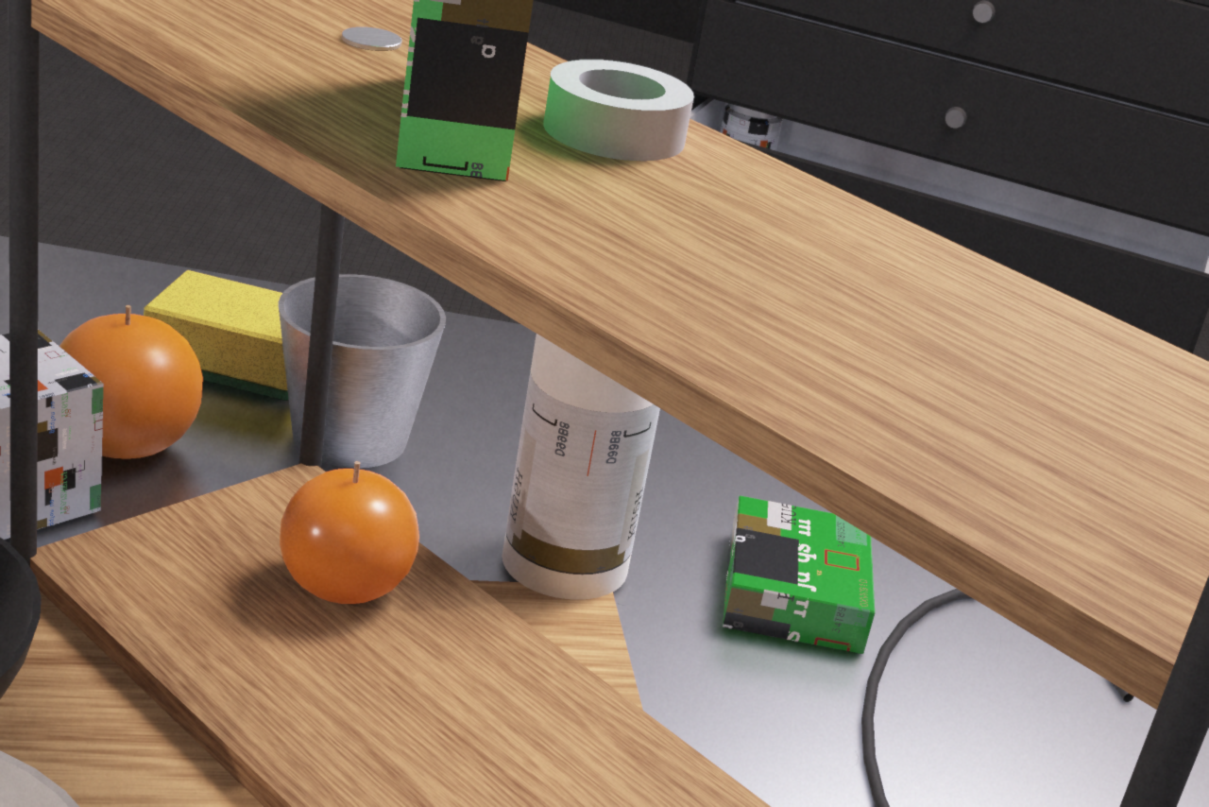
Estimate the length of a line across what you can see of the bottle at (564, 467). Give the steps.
Physical size ≈ 6.3 cm
Edge pixels: (516, 460), (645, 481)
Apparent size = √((645 - 516)² + (481 - 460)²) = 131 px
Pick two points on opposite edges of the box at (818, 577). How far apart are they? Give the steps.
Physical size ≈ 7.3 cm
Edge pixels: (729, 560), (872, 588)
Apparent size = √((872 - 729)² + (588 - 560)²) = 146 px
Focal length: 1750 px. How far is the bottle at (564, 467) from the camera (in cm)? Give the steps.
Depth = focal length × physical size / apparent size = 1750 × 6.3 / 131 = 84.2 cm
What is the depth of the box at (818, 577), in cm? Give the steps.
Depth = focal length × physical size / apparent size = 1750 × 7.3 / 146 = 87.5 cm
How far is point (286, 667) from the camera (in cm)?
76.1
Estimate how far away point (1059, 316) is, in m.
0.56
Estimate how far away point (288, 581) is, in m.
0.82
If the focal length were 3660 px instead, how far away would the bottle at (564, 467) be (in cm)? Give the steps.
Depth = focal length × physical size / apparent size = 3660 × 6.3 / 131 = 176.0 cm
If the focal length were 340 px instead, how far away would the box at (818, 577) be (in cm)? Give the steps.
Depth = focal length × physical size / apparent size = 340 × 7.3 / 146 = 17.0 cm
